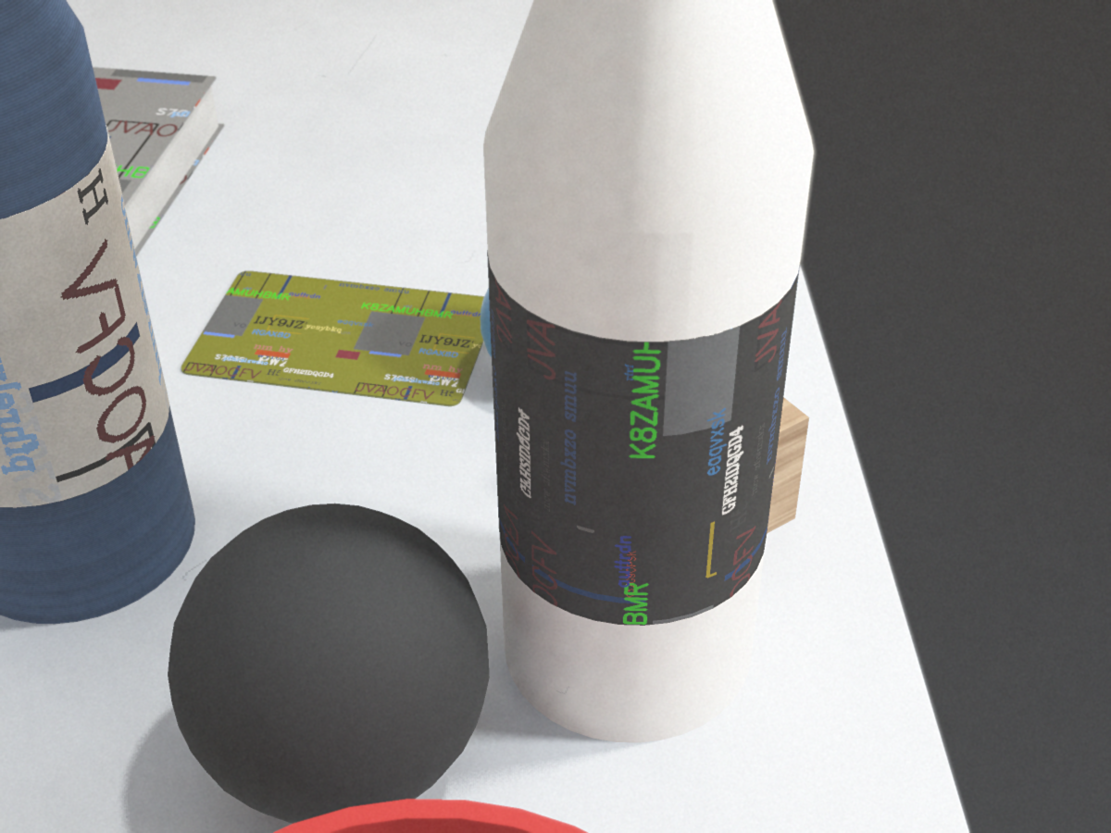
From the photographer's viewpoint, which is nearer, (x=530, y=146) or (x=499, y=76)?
(x=530, y=146)

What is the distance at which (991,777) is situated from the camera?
3.998ft

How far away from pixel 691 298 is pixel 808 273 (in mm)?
1548

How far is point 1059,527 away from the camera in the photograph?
144.1cm

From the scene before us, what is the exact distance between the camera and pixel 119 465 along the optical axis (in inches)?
13.58

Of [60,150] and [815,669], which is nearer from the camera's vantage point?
[60,150]

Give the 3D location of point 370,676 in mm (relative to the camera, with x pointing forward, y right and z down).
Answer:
(281, -35, 49)

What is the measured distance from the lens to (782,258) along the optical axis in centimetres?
26.4

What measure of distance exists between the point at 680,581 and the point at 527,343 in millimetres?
64

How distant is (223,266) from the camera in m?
0.482

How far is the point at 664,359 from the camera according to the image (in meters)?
0.264

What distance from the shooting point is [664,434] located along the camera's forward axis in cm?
27.6

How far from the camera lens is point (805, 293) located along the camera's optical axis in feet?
1.539

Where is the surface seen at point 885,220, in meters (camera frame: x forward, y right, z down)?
(1.858, 0.415, -0.246)

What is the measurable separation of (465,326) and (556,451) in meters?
0.176

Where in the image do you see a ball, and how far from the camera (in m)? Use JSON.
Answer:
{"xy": [328, 662], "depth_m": 0.279}

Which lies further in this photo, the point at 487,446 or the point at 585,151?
the point at 487,446

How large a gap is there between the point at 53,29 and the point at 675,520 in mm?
156
